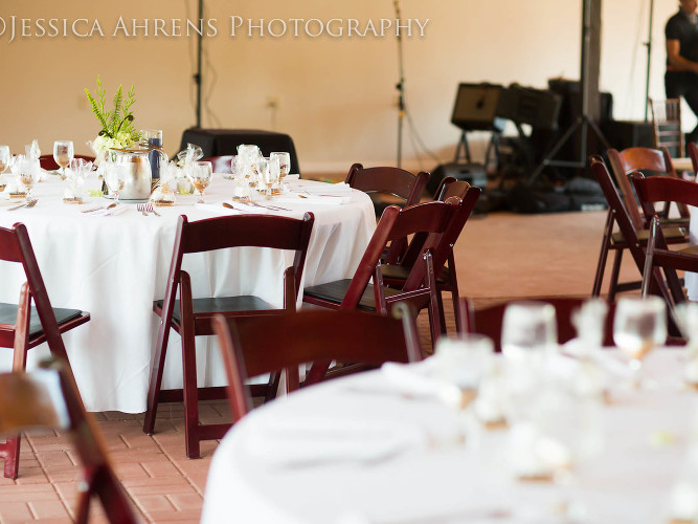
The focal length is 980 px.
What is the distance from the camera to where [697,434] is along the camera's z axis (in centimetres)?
117

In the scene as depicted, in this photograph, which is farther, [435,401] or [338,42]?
[338,42]

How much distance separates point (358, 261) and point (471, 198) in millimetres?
517

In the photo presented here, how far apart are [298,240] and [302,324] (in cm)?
134

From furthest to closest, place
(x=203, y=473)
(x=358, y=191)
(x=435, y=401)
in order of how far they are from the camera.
1. (x=358, y=191)
2. (x=203, y=473)
3. (x=435, y=401)

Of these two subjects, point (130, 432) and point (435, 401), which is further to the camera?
point (130, 432)

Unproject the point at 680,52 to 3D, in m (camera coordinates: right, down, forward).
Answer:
(3.35, -2.11, 9.85)

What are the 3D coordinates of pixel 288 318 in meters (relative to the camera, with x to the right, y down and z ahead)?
(-0.12, 0.11, 1.93)

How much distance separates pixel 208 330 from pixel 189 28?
8.15m

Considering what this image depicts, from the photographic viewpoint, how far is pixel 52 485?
3.02 metres

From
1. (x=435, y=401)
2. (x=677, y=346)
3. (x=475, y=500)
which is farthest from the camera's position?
(x=677, y=346)

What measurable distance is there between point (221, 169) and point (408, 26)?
7.07 metres

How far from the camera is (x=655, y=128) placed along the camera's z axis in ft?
25.6

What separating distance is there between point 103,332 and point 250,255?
0.59m

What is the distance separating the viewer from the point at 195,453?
130 inches

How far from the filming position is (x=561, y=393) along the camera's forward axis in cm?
129

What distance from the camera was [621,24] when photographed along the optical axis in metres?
12.4

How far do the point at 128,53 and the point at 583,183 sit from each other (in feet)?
16.6

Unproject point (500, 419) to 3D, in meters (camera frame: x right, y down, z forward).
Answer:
(0.23, 0.23, 1.45)

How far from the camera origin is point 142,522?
9.07 ft

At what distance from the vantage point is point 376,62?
38.0 ft

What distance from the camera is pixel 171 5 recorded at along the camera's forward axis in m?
10.7

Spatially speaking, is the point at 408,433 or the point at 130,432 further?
the point at 130,432
